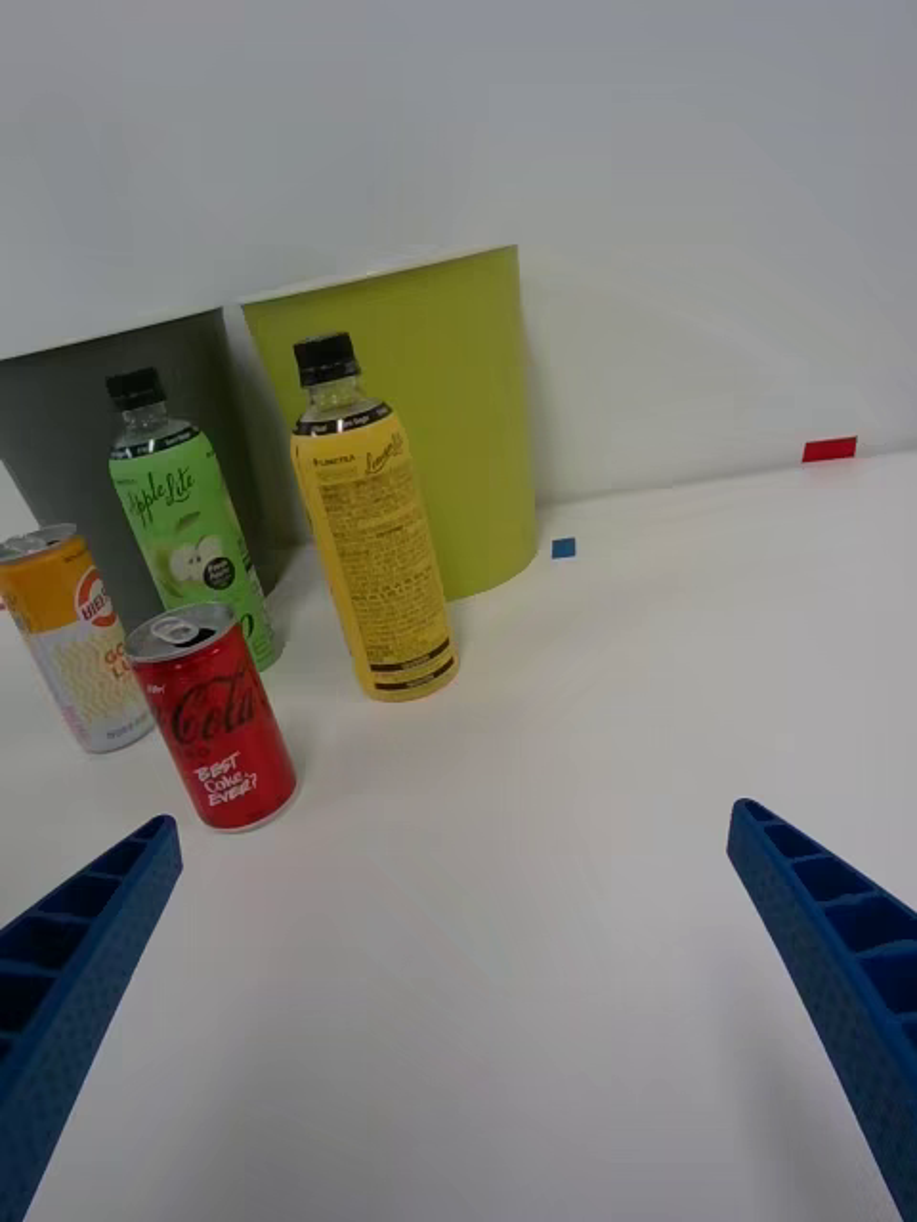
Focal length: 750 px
- What length does the yellow bottle @ 354,472 have?
a: 0.21 meters
b: 0.10 meters
c: 0.05 meters
d: 0.02 meters
- a
- What length does the red can @ 201,684 have?
a: 0.06 meters
b: 0.11 meters
c: 0.03 meters
- b
- Can you estimate how wide the yellow bottle @ 354,472 actually is?
a: 0.06 meters
b: 0.04 meters
- a
- Compute the norm of the vector from the red can @ 201,684 to the yellow bottle @ 354,472.
a: 0.22 meters
b: 0.13 meters
c: 0.39 meters
- b
- Say which is nearer to the lens: the green bottle @ 172,489 or the yellow bottle @ 354,472.
a: the green bottle
b: the yellow bottle
- b
- Hey, how wide's the red can @ 201,684? A rough figure will do.
- 0.05 meters.
- Distance, the green bottle @ 172,489 to the white-and-orange can @ 52,587?
a: 0.04 meters
b: 0.09 meters
c: 0.06 meters
- b
